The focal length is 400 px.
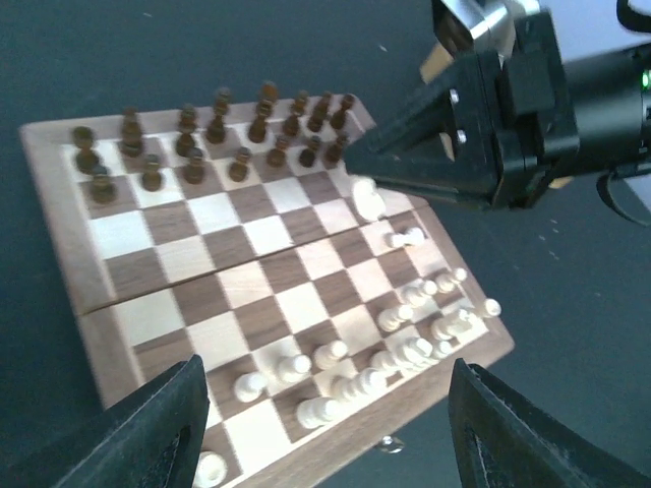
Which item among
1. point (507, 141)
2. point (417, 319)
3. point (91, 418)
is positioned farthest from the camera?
point (417, 319)

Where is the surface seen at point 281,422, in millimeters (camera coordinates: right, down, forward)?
(-27, 105, 236)

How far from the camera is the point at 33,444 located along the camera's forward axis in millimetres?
209

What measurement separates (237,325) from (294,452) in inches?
3.25

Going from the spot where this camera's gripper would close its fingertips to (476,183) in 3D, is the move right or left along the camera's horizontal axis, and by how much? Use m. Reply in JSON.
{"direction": "right", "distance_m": 0.068}

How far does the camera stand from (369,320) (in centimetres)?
29.1

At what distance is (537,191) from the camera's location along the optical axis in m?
0.201

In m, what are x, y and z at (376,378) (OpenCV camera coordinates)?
(0.027, 0.073, 0.221)

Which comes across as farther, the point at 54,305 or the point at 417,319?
the point at 417,319

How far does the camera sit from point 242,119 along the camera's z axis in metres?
0.339

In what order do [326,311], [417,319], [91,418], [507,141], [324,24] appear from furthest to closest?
1. [324,24]
2. [417,319]
3. [326,311]
4. [91,418]
5. [507,141]

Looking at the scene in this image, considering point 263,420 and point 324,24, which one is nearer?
point 263,420

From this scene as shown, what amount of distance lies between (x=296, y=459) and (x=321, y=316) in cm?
9.0

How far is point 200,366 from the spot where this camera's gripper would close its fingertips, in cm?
3.1

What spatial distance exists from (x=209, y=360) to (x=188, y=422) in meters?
0.161

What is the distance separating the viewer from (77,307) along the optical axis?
0.225m

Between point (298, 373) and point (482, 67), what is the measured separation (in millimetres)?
189

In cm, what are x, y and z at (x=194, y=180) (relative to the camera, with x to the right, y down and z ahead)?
(-9.6, -4.8, 28.8)

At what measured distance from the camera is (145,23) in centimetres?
38.6

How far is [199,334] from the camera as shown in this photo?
0.242m

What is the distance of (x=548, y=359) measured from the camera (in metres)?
0.370

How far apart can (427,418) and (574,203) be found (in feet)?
1.227

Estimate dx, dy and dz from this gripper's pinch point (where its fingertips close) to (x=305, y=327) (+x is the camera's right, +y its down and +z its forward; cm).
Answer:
(-1.5, 2.2, 17.4)

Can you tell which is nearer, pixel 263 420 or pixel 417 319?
pixel 263 420

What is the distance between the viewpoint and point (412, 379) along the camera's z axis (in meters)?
0.282

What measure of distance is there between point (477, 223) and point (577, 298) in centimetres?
13.7

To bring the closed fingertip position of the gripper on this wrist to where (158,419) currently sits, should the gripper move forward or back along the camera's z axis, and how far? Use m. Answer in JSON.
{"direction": "back", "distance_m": 0.025}
